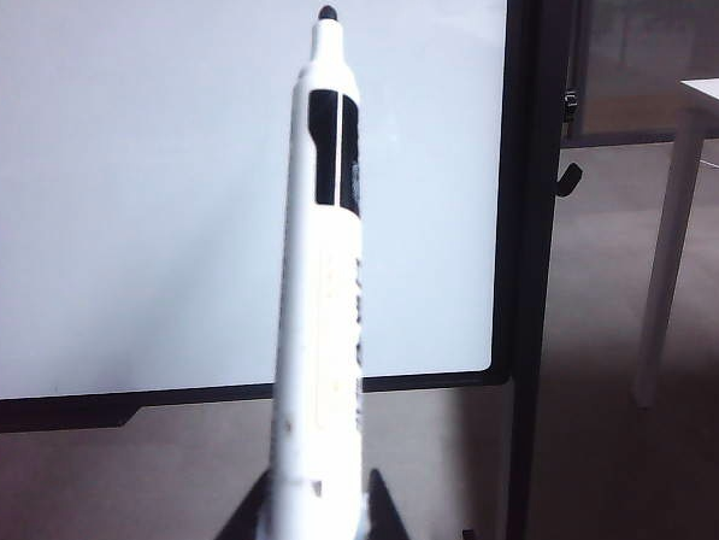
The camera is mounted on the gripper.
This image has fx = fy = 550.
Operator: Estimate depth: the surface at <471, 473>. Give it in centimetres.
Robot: 123.9 centimetres
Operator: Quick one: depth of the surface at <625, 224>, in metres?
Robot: 2.263 metres
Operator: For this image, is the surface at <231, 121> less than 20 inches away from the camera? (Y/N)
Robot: Y
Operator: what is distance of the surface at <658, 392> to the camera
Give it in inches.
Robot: 55.1 inches
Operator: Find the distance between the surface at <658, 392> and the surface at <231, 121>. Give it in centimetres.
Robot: 139.9 centimetres
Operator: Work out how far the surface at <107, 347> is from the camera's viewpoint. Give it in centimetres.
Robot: 45.8 centimetres
